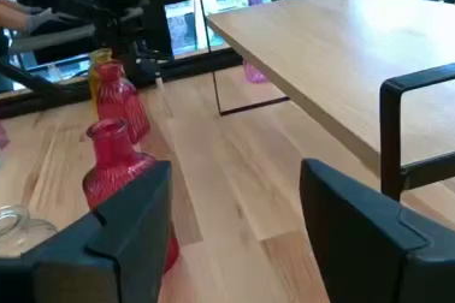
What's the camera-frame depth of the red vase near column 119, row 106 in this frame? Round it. In camera coordinates, the red vase near column 119, row 106 has a depth of 52 cm.
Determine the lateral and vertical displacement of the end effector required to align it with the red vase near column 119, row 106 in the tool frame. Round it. The sideways and vertical offset from the gripper's axis to the red vase near column 119, row 106 is 12 cm left and 13 cm down.
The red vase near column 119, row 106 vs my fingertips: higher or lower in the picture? In the picture, the red vase near column 119, row 106 appears higher than the fingertips.
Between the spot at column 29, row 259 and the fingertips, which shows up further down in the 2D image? In the 2D image, the spot at column 29, row 259 appears further down.
